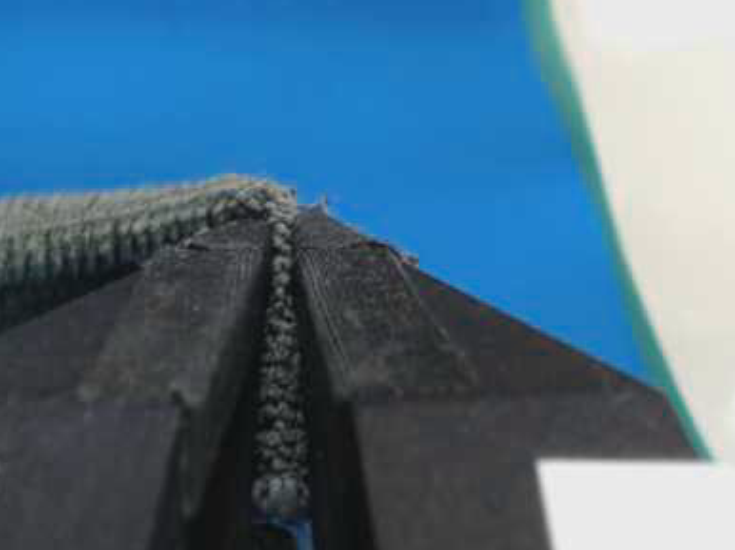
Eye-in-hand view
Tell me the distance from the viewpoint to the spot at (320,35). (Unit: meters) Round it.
0.38

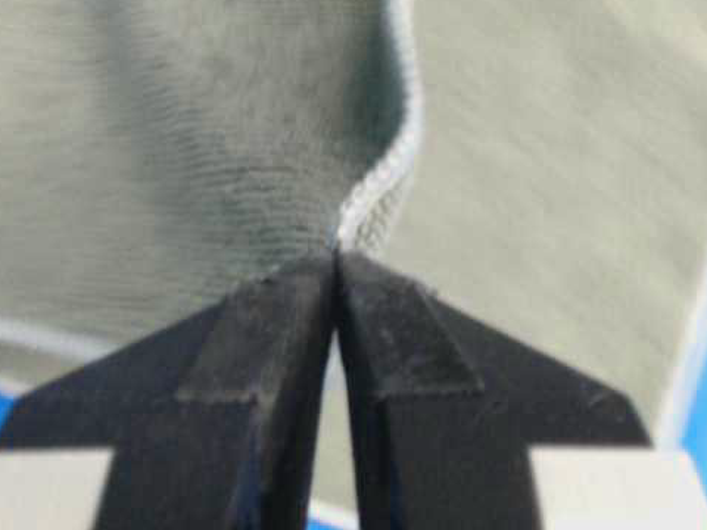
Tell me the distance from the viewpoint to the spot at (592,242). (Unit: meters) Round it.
0.29

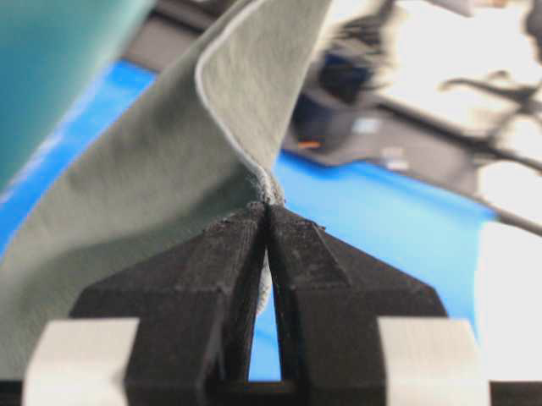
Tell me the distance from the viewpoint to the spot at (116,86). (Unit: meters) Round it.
0.85

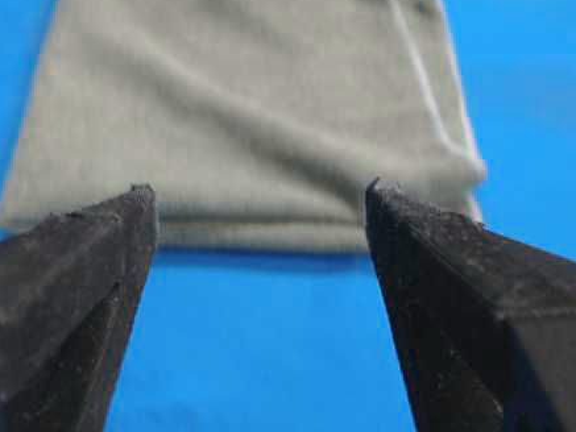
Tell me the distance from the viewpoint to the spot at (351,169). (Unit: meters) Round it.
0.43

